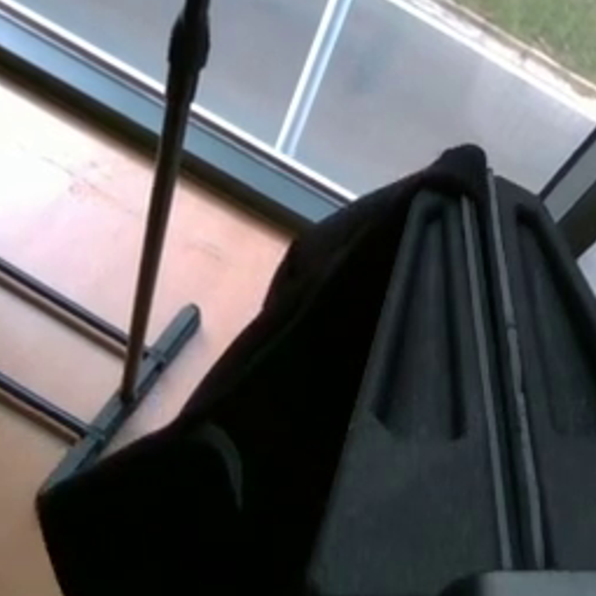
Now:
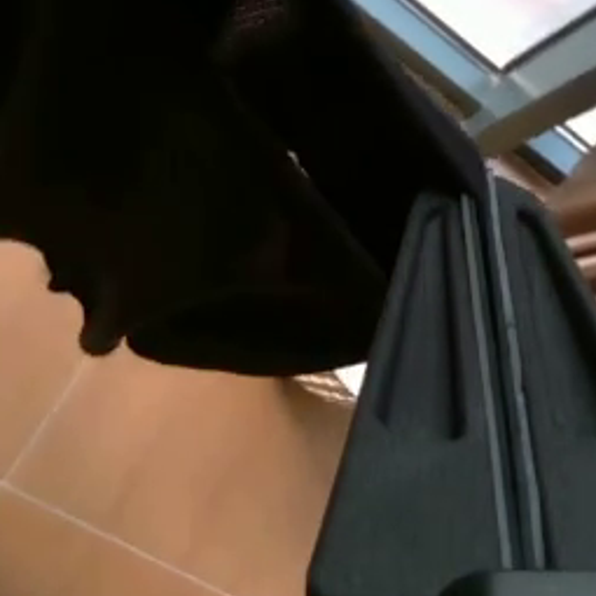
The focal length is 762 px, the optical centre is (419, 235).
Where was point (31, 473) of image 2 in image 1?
out of view
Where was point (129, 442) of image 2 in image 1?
out of view
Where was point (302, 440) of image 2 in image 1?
out of view
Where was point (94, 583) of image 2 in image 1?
out of view
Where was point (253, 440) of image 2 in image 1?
out of view
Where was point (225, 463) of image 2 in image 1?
out of view
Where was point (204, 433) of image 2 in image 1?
out of view
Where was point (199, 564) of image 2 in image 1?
out of view
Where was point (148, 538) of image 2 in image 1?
out of view
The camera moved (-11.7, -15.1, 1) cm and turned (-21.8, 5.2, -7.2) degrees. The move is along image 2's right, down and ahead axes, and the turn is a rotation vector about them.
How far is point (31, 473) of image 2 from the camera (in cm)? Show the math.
Same point in image 1: out of view, so can't triangulate
Depth: about 105.9 cm
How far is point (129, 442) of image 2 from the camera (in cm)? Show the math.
Same point in image 1: out of view, so can't triangulate
Depth: about 112.1 cm
